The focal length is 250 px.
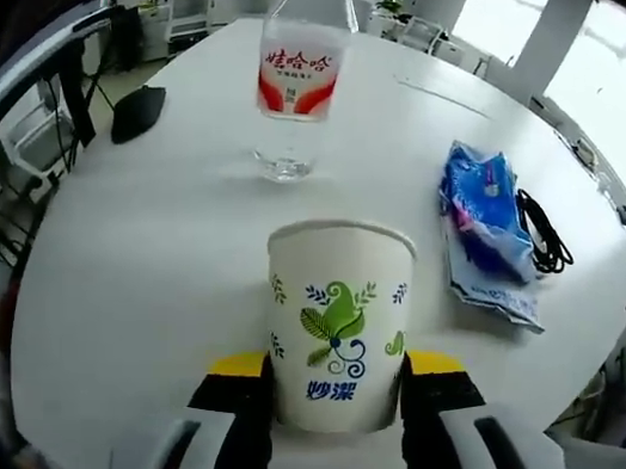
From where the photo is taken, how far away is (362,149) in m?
0.24

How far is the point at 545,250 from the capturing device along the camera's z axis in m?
0.21

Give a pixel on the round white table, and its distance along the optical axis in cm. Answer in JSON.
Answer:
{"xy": [151, 257], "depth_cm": 14.0}

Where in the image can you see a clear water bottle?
(298,72)

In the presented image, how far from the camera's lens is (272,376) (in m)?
0.10

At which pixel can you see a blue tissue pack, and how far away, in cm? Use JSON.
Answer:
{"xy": [485, 215], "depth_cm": 18.0}

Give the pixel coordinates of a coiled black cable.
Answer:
[541,230]

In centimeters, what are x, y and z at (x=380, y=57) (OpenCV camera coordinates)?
(15.8, -45.1, 50.9)

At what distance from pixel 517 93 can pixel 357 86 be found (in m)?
1.60

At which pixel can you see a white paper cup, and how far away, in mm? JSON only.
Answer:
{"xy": [336, 316], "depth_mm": 85}

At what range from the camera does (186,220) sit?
0.16 meters

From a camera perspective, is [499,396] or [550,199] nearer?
[499,396]

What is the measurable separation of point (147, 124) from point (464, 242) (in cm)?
32.0

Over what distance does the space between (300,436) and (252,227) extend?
0.13 meters

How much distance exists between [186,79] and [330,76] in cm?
29.8

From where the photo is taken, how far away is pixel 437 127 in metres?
0.32

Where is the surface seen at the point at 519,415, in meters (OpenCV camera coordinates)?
(0.154, 0.140, 0.104)

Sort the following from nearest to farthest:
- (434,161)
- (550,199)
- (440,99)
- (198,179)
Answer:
(198,179), (434,161), (550,199), (440,99)

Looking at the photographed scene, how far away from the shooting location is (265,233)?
16.5cm

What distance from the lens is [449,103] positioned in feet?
1.34

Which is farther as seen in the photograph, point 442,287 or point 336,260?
point 442,287

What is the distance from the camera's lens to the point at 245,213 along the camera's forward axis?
0.562ft
